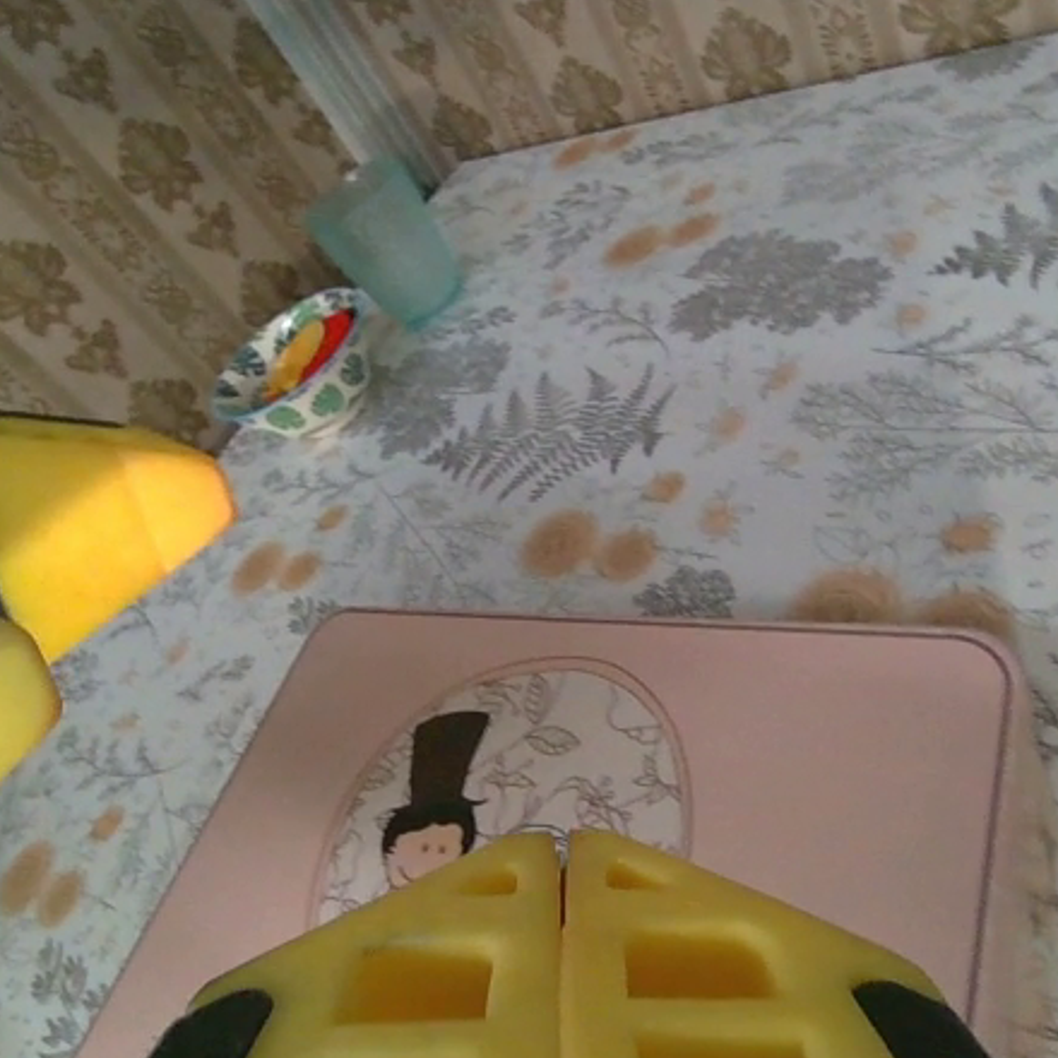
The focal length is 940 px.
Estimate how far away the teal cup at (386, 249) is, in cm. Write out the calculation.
Actual size ~ 6.9 cm
Endpoints: (351, 279), (430, 212)
Apparent size = sqrt((430 - 351)**2 + (279 - 212)**2) = 104 px
Depth = focal length * actual size / apparent size = 940 * 6.9 / 104 = 62.4 cm
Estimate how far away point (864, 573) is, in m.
0.353
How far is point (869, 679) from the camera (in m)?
0.228
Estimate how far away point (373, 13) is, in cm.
76.7
